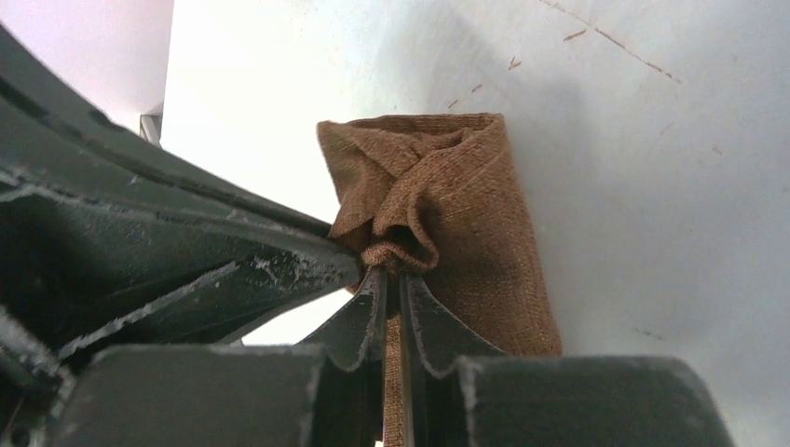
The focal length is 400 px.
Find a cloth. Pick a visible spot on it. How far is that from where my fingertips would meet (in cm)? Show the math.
Where the fingertips would meet: at (394, 269), depth ≈ 14.9 cm
Cloth: at (466, 205), depth ≈ 11.4 cm
Ahead = object depth - fingertip depth = 11.4 - 14.9 = -3.5 cm
Right of the fingertips ≈ 2.1 cm
Down from the fingertips ≈ -2.2 cm
Total distance = √(ahead² + right² + down²) = √((-3.5)² + 2.1² + (-2.2)²) = 4.6 cm
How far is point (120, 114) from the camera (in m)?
0.50
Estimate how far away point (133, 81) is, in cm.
47.6
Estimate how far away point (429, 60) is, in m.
0.15
